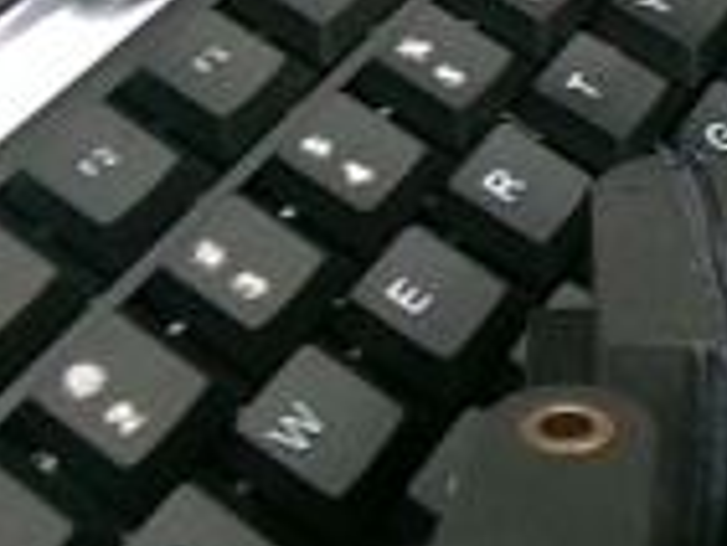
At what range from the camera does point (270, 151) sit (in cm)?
14.5

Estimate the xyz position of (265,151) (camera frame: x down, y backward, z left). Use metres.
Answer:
(-0.015, -0.145, 0.012)

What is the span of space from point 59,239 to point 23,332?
0.01m

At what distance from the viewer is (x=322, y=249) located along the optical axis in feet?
0.44

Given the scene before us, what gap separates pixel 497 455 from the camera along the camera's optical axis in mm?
68

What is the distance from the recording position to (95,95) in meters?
0.15

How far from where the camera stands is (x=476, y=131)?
5.75 inches

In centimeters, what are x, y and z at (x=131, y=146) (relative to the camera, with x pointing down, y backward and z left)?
(-1.5, -14.2, 2.7)

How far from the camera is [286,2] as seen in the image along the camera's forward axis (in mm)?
152

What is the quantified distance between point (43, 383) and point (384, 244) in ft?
0.13

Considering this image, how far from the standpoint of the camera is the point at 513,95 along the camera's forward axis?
0.15 metres

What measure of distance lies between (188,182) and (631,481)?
0.292 ft

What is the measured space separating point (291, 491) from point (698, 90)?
0.08 m

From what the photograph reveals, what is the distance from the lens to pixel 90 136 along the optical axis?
142mm

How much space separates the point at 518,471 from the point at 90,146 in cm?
9.0

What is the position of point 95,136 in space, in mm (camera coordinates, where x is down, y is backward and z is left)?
(-17, -142, 31)

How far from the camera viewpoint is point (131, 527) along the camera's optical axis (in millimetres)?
126
